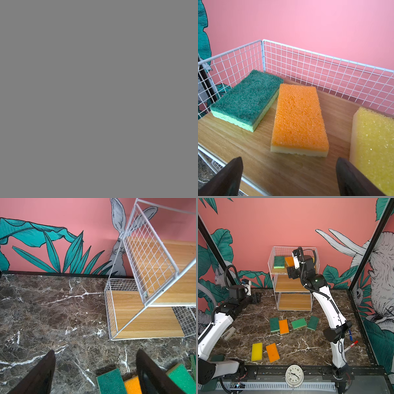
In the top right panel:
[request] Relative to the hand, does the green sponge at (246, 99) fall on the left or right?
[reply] Left
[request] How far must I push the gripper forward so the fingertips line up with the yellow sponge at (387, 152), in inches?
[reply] 0.9 inches
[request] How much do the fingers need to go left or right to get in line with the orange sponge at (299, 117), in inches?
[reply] 0.6 inches to the right
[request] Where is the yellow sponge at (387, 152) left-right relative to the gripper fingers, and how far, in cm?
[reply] 11.2 centimetres to the right
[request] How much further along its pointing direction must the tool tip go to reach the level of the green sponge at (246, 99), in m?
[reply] 0.091 metres
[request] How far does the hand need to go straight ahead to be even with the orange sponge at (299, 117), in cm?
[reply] 6.5 centimetres
